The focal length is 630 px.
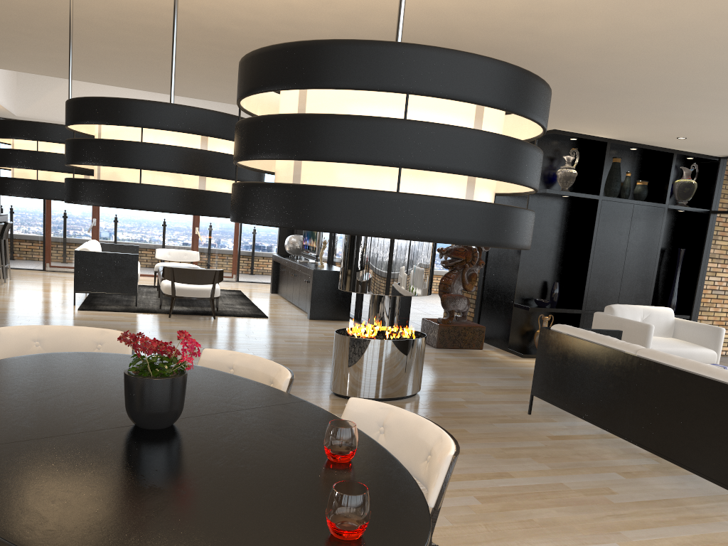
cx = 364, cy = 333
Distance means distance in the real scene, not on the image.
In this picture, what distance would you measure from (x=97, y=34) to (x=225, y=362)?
3.65m

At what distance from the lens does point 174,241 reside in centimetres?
1452

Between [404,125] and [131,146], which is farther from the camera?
[131,146]

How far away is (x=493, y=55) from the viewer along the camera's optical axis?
459 centimetres

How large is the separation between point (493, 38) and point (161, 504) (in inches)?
152

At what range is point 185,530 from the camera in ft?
4.31

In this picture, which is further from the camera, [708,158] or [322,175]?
[708,158]

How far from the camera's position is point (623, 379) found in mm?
4261

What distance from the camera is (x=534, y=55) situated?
4.48 m

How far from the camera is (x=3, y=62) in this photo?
21.2 ft

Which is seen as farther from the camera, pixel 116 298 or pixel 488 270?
pixel 116 298

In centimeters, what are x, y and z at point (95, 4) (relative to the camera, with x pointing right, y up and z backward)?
(-183, 224, -427)

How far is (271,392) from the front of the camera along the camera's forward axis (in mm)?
2404

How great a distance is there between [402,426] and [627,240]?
6.77 metres

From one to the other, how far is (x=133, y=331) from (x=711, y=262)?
24.2 ft

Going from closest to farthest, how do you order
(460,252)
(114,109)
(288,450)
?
(114,109)
(288,450)
(460,252)

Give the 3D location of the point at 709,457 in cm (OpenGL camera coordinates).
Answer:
(198, -71, -361)

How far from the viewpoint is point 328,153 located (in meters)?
0.88

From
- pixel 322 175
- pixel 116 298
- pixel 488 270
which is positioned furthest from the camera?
pixel 116 298

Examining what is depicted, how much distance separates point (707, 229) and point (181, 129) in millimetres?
8492

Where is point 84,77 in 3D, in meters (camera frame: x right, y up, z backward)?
(-3.06, 2.80, -6.85)

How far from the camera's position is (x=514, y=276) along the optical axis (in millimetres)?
7992

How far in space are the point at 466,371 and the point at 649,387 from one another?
277cm
